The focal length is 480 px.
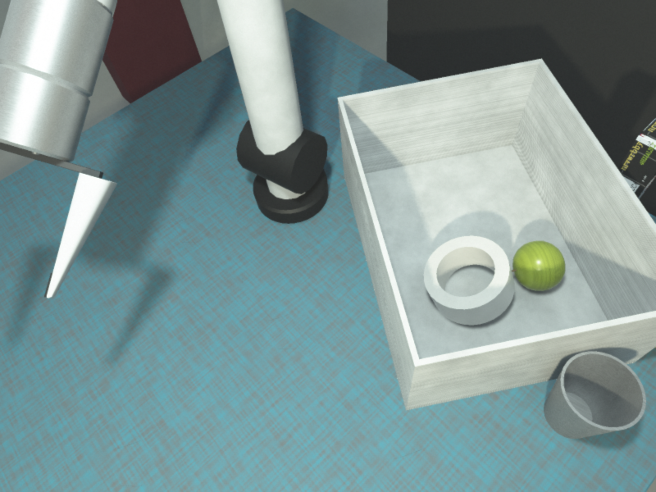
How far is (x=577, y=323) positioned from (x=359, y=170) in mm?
360

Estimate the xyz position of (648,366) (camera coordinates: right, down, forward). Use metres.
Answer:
(0.409, 0.153, 0.613)

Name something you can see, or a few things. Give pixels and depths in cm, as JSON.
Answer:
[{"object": "cup", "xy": [594, 397], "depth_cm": 57.4}]

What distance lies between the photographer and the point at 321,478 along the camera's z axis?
575 millimetres

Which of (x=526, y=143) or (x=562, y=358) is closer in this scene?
(x=562, y=358)

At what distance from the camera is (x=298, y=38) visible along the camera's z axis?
3.442 feet

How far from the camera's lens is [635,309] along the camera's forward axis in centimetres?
58.3

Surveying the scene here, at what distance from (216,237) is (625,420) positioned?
0.598 m

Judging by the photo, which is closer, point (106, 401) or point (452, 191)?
point (106, 401)

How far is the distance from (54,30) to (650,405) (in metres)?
0.741

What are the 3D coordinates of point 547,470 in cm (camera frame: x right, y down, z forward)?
(25.5, 26.1, 56.0)

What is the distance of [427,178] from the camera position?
80.5 cm

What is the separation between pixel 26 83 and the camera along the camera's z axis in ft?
1.239

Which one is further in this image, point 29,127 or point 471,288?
point 471,288

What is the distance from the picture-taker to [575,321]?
0.650 metres

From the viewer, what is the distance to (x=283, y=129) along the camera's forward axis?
646 mm

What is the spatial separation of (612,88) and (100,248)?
1.050 metres

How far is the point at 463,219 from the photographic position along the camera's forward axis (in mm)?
755
